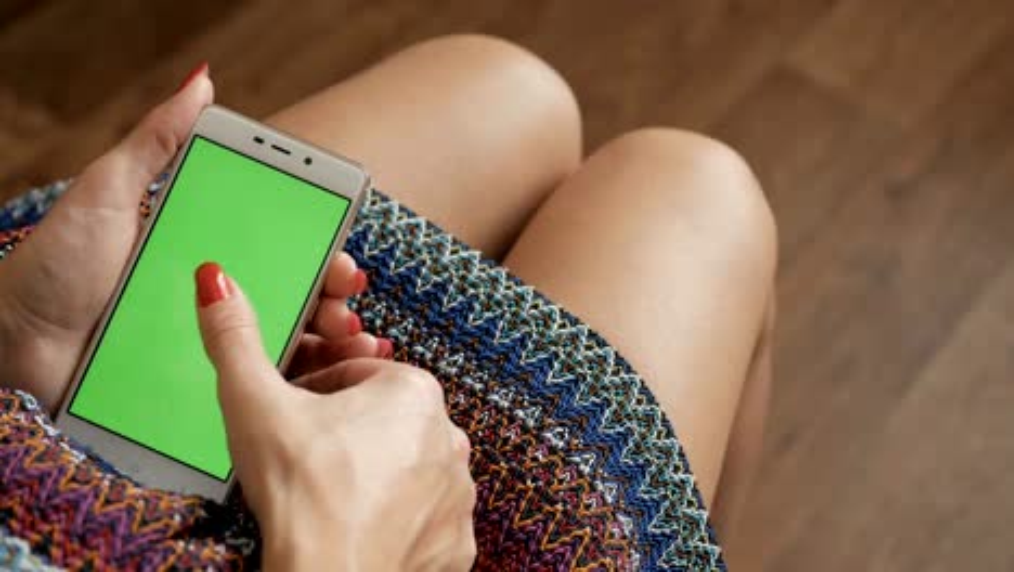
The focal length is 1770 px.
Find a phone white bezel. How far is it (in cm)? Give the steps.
Pixel: (278, 159)
Edge pixels: (122, 471), (291, 137)
Span in the image = sqrt((291 - 122)^2 + (471 - 137)^2) = 374 px
Actual span: about 14.0 cm
Distance from the camera = focal length * actual span / span in the image = 1770 * 14.0 / 374 = 66.3 cm
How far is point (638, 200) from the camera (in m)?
0.747
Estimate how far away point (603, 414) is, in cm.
67.3
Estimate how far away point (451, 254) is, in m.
0.692
